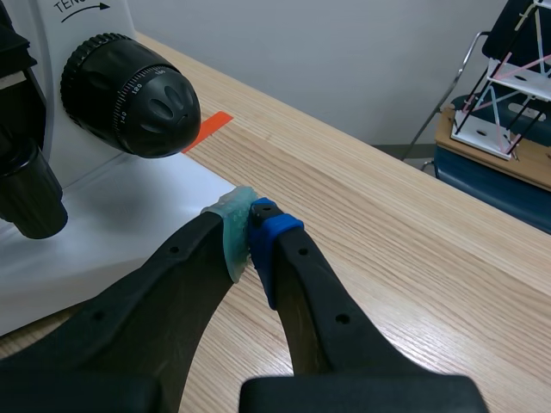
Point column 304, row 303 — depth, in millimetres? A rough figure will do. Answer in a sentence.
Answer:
As far as I can tell, point column 304, row 303 is 75 mm from the camera.
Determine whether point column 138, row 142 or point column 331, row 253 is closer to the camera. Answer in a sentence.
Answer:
Between point column 138, row 142 and point column 331, row 253, the lens is nearest to point column 138, row 142.
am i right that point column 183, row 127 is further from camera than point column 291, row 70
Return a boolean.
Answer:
false
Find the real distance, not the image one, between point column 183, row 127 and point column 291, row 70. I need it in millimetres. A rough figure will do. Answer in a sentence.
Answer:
A straight line from point column 183, row 127 to point column 291, row 70 would be 1063 mm long.
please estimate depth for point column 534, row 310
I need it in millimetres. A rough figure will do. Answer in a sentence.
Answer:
From the viewpoint of this photo, point column 534, row 310 is 276 mm away.
